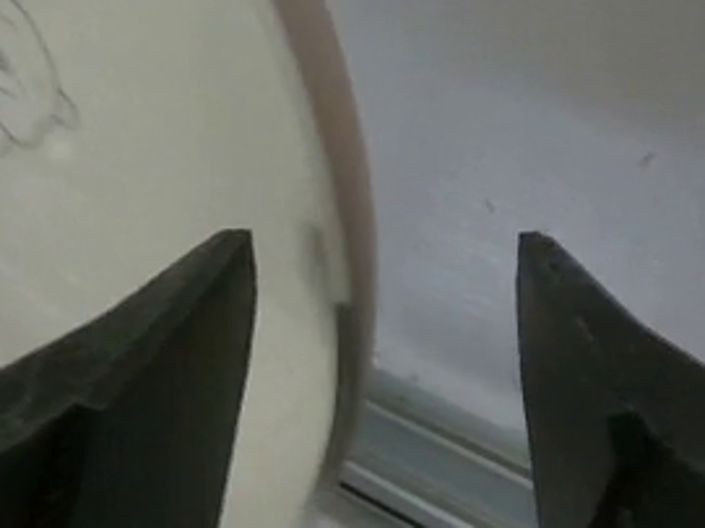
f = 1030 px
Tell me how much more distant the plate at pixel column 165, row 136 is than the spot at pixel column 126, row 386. 7.3 cm
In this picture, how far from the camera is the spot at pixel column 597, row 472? 8.5 cm
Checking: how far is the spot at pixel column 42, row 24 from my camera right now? 17.3 cm
